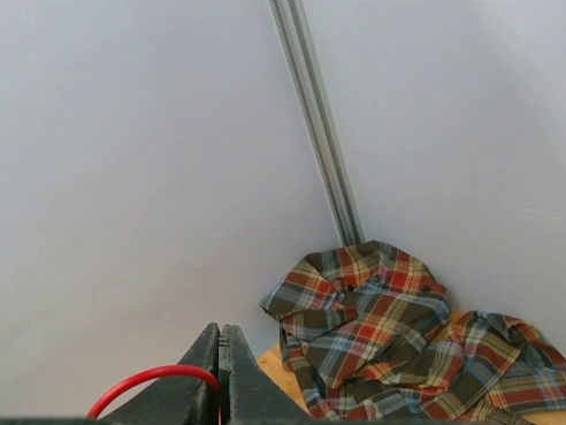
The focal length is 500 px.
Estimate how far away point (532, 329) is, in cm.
64.0
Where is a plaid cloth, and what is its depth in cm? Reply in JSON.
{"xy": [385, 361], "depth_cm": 69.7}
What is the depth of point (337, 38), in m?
0.64
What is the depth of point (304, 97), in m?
0.73
